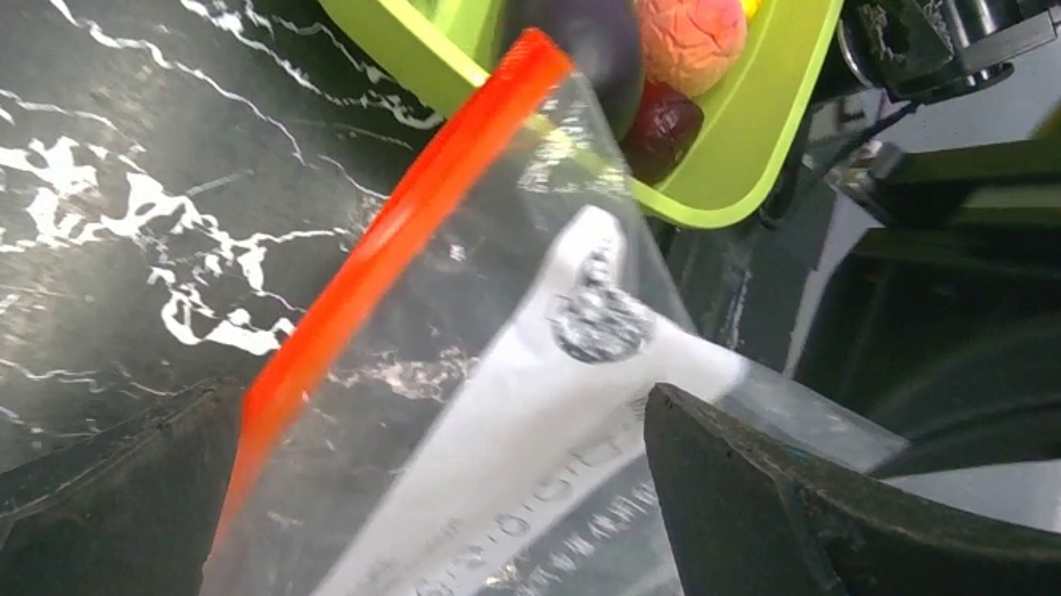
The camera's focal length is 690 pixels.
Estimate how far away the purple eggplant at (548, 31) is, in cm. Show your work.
Actual span ≈ 6.3 cm
Edges: (501, 31), (638, 31)
Span in the image = 638 − 501 = 137 px
Depth = focal length × actual span / span in the image = 690 × 6.3 / 137 = 31.7 cm
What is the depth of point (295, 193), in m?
0.316
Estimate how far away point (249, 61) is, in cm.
31.0
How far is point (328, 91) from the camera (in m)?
0.326
